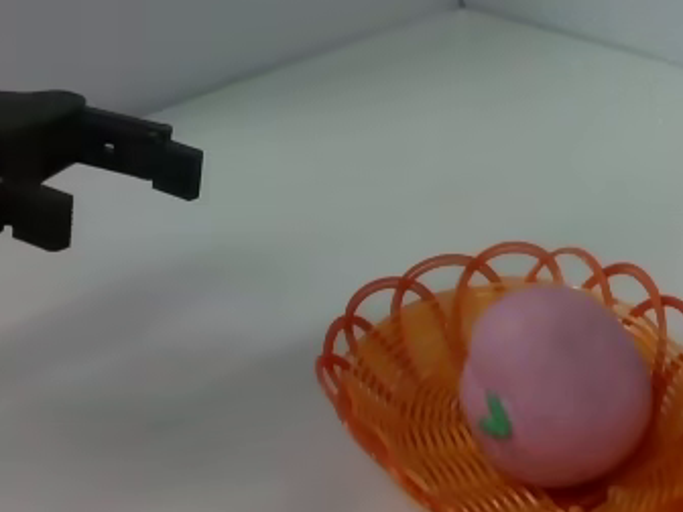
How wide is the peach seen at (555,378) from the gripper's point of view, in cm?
around 6.2 cm
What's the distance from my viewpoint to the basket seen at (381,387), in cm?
around 46.7 cm
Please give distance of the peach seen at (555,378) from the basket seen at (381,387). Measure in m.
around 0.098 m
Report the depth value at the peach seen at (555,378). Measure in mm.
around 390 mm
